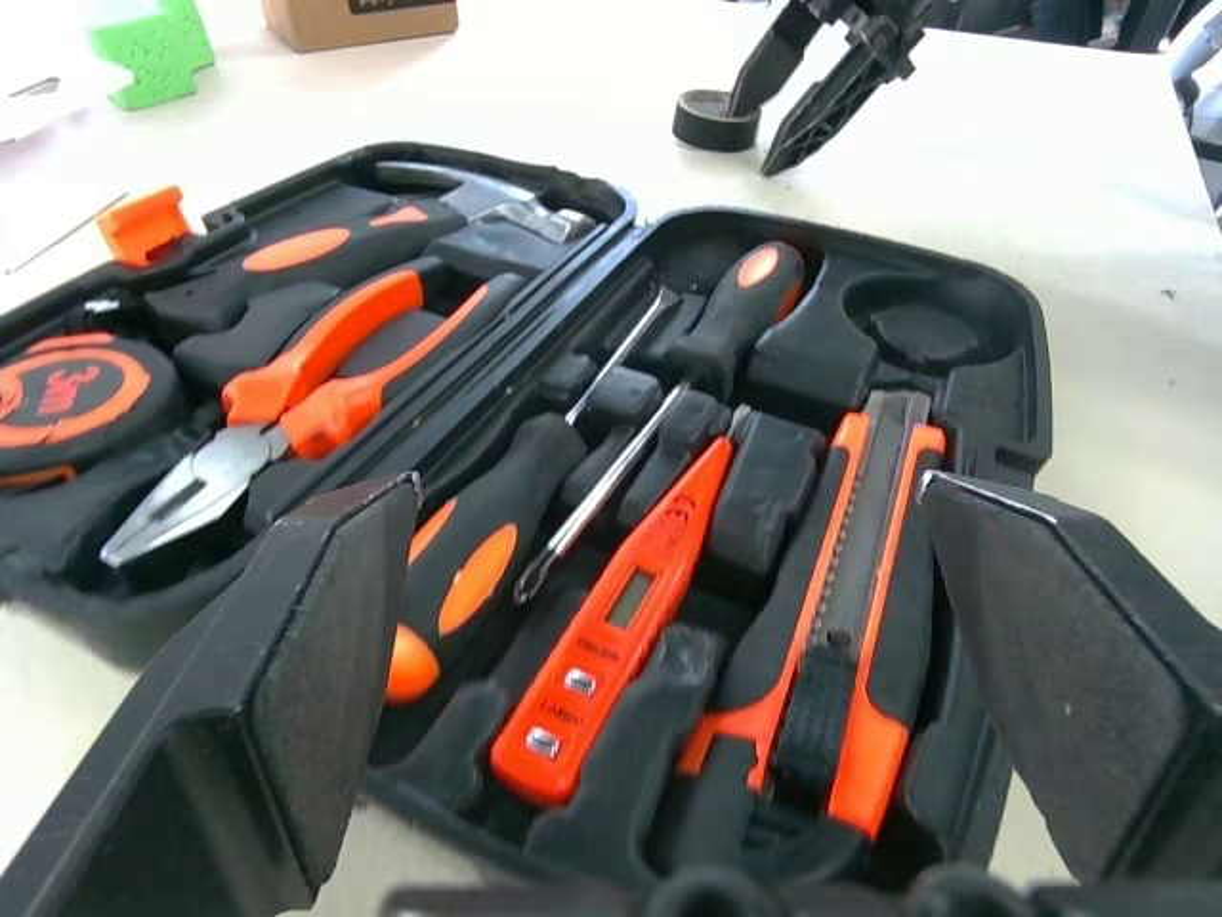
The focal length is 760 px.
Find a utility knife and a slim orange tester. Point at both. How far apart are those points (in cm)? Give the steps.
Utility knife: at (862, 591), depth ≈ 17.1 cm
Slim orange tester: at (611, 629), depth ≈ 16.2 cm
Gap across the image ≈ 5.7 cm
Depth gap = 17.1 - 16.2 = 0.9 cm
Distance = sqrt(gap across the image^2 + depth gap^2) = sqrt(5.7^2 + 0.9^2) = 5.8 cm
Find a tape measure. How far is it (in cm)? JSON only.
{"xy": [67, 390], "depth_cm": 21.3}
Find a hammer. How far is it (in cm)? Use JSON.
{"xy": [487, 190], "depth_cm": 31.8}
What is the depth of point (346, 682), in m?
0.075
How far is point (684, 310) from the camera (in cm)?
27.0
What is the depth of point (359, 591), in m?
0.080
